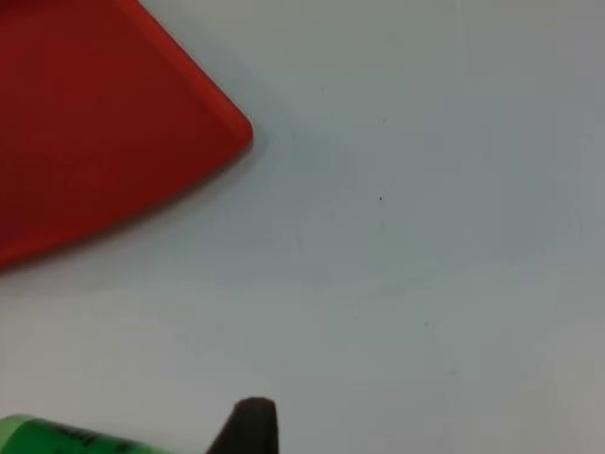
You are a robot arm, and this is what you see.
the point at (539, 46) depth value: 0.640 m.
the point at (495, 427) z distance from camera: 0.406 m.
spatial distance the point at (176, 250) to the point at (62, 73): 0.240 m.
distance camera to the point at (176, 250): 0.506 m.
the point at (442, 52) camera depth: 0.642 m.
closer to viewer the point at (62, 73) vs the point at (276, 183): The point at (276, 183).
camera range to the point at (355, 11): 0.691 m.
